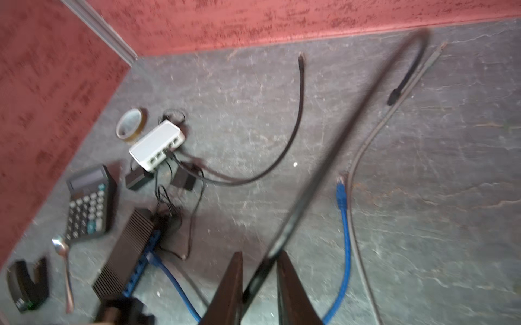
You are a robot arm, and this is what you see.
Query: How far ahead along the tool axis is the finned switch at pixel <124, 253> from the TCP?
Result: 15.3 cm.
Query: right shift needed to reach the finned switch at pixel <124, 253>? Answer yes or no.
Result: No.
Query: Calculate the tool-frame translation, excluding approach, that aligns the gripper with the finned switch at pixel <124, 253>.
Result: 22.7 cm to the left / 19.4 cm down.
